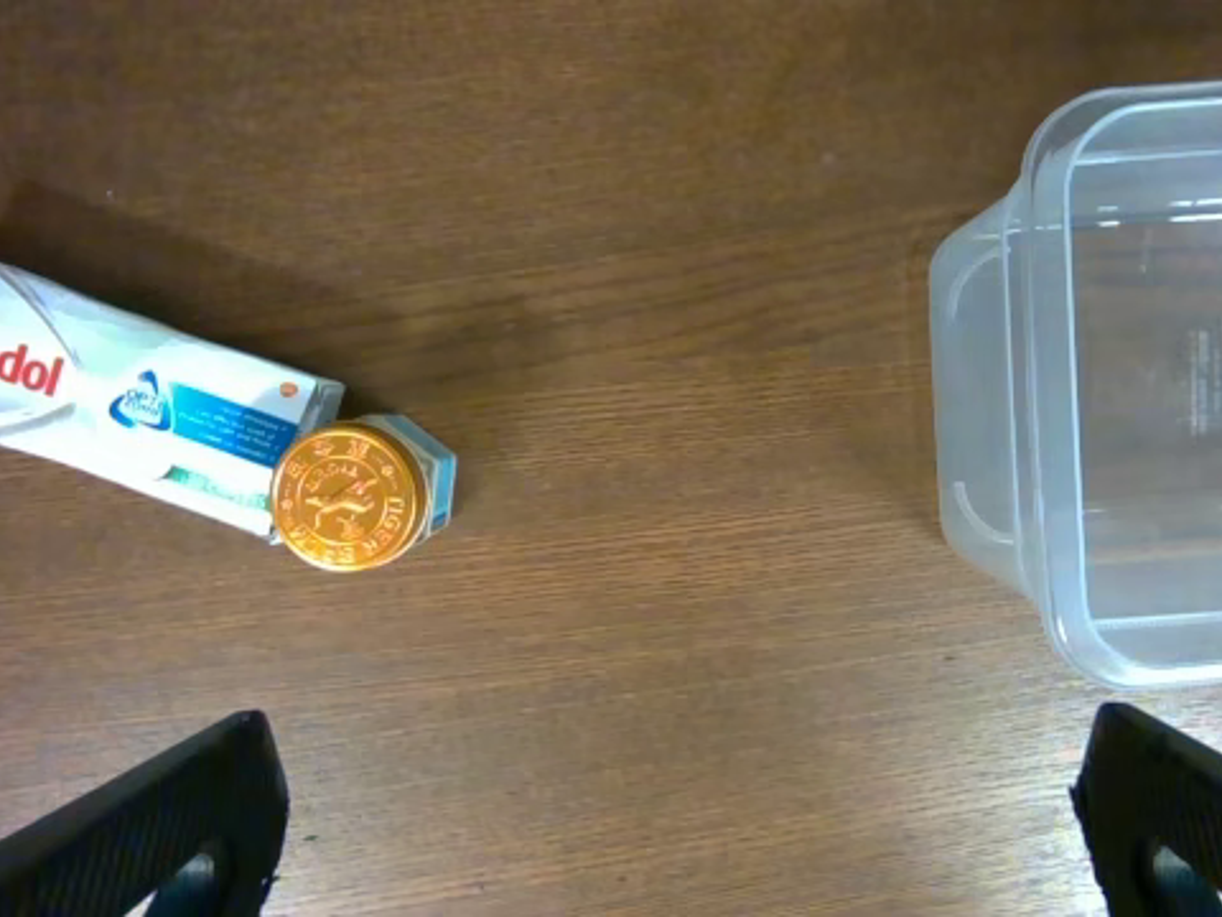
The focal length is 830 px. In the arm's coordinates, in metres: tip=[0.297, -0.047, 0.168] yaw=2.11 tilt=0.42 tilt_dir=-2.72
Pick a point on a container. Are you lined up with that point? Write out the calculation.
Container: pixel (1215, 296)
Going straight down, the gripper lands at: (659, 543)
Gap right in the picture ≈ 0.190 m
Gap up in the picture ≈ 0.086 m
Picture right, in the arm's axes = (cos(yaw), sin(yaw)) = (cos(2.11), sin(2.11)) = (-0.513, 0.858)
Picture up, in the arm's axes = (-sin(yaw), cos(yaw)) = (-0.858, -0.513)
Move = gap right × picture right + gap up × picture up = 0.190 × (-0.513, 0.858) + 0.086 × (-0.858, -0.513) = (-0.171, 0.119) m
Target = tip + move = (0.297, -0.047) + (-0.171, 0.119) = (0.126, 0.072) m
Length of the move = √((-0.171)² + 0.119²) = 0.208 m
Lined up (within 0.02 m)? 0.208 ≥ 0.02, so no
